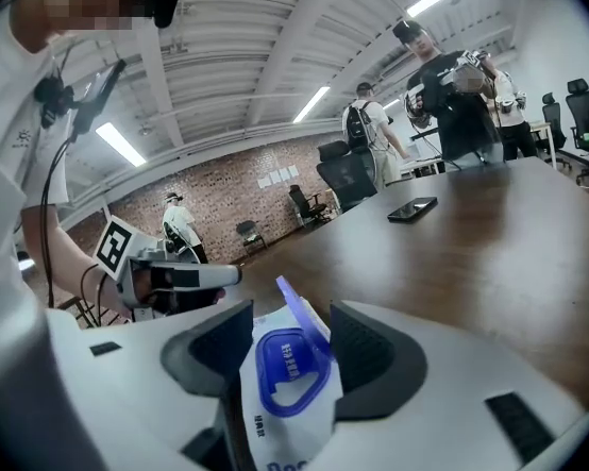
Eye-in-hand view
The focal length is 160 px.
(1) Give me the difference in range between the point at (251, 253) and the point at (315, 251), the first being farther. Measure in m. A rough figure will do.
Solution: 3.1 metres
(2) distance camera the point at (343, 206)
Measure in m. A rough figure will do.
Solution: 1.3 metres
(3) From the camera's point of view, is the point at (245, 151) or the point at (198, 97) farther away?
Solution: the point at (245, 151)
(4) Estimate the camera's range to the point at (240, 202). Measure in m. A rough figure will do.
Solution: 3.5 metres
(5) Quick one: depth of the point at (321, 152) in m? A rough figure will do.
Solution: 1.3 metres
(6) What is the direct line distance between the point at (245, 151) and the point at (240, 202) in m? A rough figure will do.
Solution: 1.3 metres
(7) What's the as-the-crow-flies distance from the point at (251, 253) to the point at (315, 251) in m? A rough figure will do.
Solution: 3.3 metres
